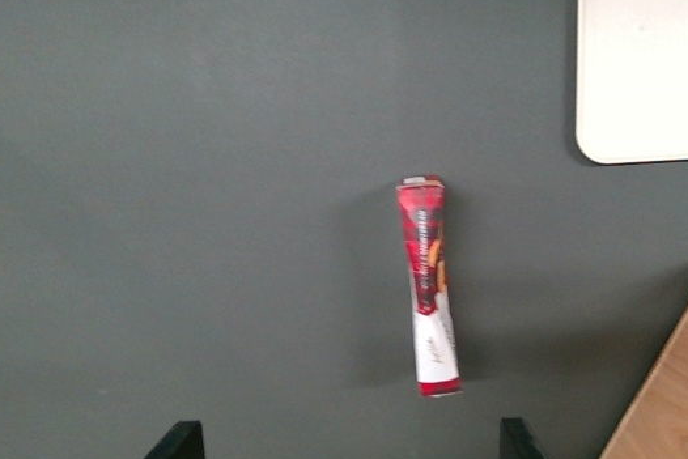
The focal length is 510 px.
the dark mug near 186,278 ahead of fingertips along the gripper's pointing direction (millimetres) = not in the image
